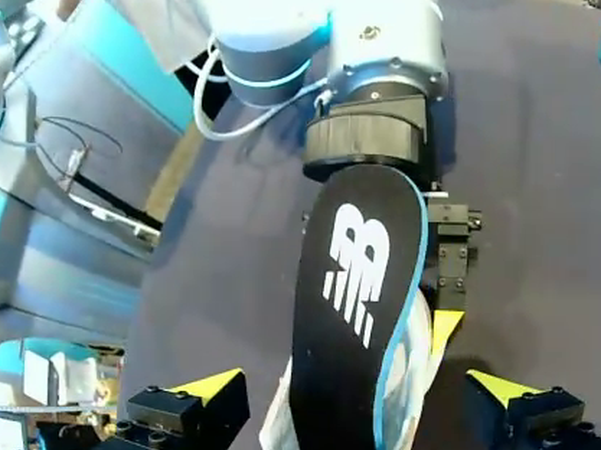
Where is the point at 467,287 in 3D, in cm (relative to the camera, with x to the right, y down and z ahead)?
(13.7, 5.0, 22.0)

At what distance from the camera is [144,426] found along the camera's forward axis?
0.07 m

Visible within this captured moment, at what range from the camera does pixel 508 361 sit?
17.7 cm

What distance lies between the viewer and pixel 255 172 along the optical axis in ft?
1.35

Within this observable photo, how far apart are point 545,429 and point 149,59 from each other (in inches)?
104.12

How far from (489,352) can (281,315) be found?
0.20 meters

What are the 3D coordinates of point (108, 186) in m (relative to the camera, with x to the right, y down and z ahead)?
(-1.434, -0.325, 1.923)

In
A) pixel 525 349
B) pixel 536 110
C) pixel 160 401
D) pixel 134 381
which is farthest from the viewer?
pixel 134 381

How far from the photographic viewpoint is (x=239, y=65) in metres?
0.26

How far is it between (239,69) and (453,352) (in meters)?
0.32

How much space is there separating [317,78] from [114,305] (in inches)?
26.80

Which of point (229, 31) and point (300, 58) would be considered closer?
point (229, 31)

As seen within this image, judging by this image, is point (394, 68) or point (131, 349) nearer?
point (394, 68)

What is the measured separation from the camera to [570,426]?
4.2 cm

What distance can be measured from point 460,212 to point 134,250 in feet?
2.78

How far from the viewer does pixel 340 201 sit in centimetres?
15.4

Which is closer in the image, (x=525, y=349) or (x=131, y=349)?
(x=525, y=349)

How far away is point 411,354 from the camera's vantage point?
150 mm

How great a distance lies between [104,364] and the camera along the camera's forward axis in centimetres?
160.6

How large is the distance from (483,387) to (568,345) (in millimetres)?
170

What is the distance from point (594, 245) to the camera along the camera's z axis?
0.561 ft

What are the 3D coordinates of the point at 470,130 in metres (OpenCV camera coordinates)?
(0.177, -0.109, 0.281)

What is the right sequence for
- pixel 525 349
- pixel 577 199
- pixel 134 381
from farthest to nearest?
pixel 134 381 → pixel 577 199 → pixel 525 349
